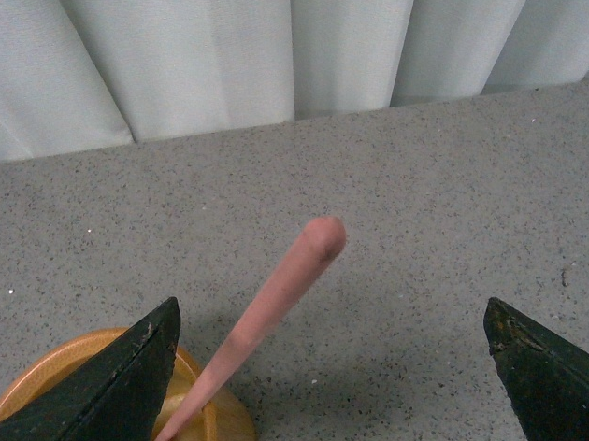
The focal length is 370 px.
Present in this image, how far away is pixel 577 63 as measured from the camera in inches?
16.36

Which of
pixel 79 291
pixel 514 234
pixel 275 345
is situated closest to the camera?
pixel 275 345

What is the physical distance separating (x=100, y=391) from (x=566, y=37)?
522 millimetres

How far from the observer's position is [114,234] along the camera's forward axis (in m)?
0.310

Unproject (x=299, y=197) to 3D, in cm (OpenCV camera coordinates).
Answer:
(0.5, -2.0, 33.1)

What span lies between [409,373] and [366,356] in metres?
0.030

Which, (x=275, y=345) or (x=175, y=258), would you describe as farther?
(x=175, y=258)

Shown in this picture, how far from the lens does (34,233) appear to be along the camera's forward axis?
12.28 inches

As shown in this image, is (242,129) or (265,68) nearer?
(265,68)

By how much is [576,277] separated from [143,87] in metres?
0.398

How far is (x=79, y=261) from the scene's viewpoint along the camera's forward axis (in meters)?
0.297

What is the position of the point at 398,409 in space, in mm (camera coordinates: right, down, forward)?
(68, 123, 238)

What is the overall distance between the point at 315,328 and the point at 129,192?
0.672 ft

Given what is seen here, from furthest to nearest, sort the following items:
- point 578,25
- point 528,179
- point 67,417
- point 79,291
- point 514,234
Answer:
1. point 578,25
2. point 528,179
3. point 514,234
4. point 79,291
5. point 67,417

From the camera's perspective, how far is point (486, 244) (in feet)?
1.004

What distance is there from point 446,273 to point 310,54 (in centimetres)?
23.6

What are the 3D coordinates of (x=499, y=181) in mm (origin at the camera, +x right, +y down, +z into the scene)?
(190, -36, 343)

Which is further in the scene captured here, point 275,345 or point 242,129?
point 242,129

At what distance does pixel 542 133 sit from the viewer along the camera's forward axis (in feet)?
1.240

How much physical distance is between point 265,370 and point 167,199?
0.171 m

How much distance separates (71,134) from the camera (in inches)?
13.57

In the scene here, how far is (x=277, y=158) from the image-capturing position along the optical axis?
0.356m

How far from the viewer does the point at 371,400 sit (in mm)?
241
